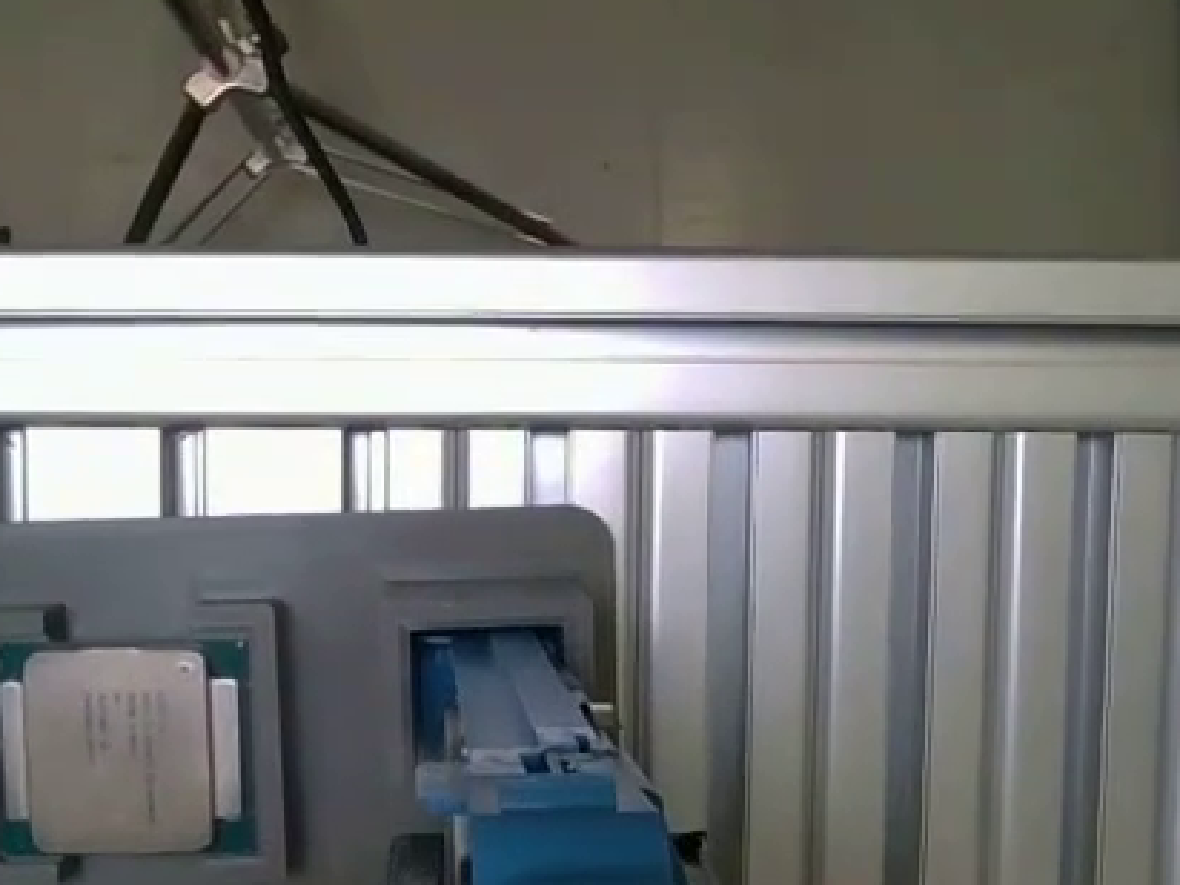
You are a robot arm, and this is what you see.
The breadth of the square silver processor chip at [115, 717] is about 3.8cm.
